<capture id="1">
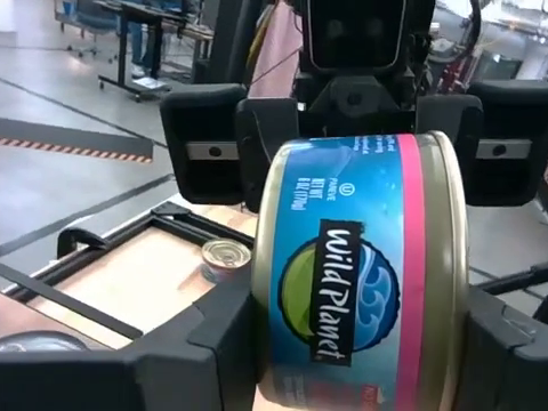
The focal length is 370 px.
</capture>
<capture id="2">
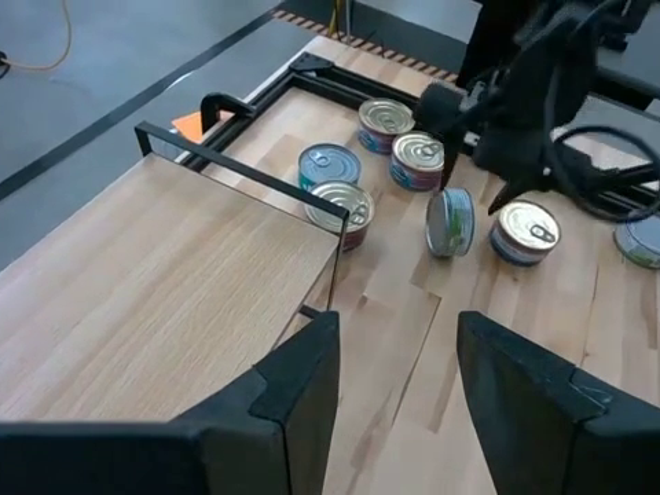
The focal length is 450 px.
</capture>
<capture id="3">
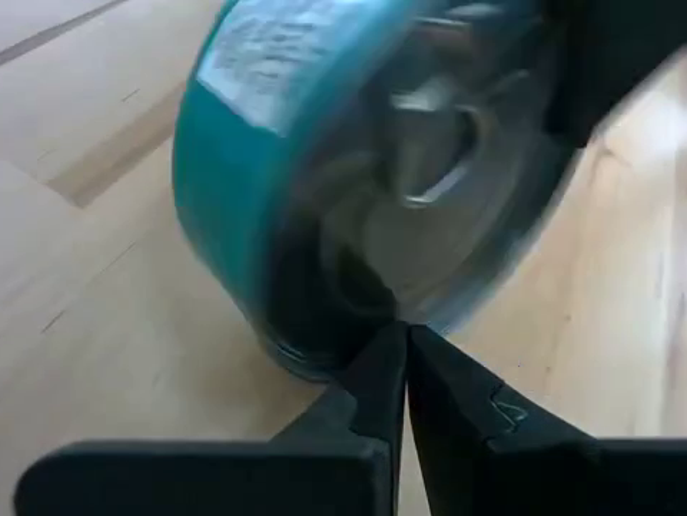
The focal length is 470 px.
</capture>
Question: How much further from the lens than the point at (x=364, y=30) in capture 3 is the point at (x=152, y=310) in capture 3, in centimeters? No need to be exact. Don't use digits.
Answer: Three centimetres

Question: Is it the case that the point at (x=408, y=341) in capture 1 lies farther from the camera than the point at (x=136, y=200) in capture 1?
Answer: No

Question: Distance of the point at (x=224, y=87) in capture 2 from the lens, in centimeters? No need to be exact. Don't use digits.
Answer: Two hundred seventeen centimetres

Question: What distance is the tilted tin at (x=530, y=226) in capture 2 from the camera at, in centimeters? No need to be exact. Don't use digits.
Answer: Fifty-six centimetres

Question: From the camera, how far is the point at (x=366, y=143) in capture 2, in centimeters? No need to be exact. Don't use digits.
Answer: Sixty-eight centimetres

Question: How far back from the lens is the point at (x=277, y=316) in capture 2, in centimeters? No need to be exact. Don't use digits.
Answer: Thirty-three centimetres

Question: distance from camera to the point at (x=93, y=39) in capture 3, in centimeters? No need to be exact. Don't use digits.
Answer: Twelve centimetres

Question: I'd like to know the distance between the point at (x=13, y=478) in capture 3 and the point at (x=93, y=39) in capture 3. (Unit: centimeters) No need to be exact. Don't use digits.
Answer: Eleven centimetres

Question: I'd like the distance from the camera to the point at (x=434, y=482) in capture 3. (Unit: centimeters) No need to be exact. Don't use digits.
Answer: Eight centimetres

